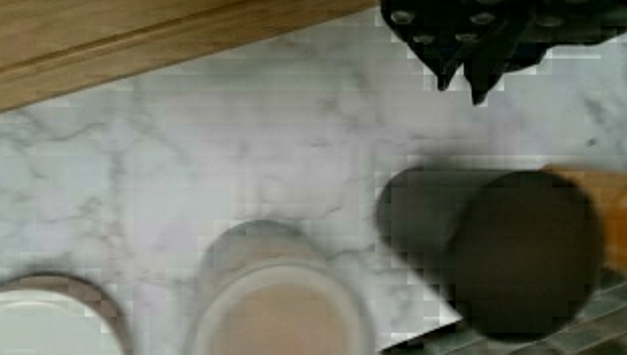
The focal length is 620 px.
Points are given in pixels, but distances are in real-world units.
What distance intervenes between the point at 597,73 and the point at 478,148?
112 millimetres

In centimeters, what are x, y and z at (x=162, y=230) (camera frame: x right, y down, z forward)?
(-10.6, 3.8, 44.4)

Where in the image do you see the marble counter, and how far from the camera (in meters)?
[210,174], 0.444 meters

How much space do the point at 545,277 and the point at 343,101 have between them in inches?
7.73

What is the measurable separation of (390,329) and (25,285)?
0.845 feet

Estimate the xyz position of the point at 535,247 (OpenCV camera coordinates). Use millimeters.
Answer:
(116, 36, 320)

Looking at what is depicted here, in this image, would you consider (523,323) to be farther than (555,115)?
No

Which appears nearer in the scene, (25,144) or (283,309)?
(283,309)

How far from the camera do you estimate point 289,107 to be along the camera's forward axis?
446mm

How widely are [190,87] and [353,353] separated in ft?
0.717

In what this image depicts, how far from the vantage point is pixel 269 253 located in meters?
0.347

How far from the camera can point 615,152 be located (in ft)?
1.609

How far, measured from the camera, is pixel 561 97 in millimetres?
478

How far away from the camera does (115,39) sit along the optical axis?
407mm

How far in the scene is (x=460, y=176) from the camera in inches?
13.75

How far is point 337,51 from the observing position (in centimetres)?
44.6

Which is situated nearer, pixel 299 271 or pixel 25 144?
pixel 299 271

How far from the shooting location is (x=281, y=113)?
0.446 meters
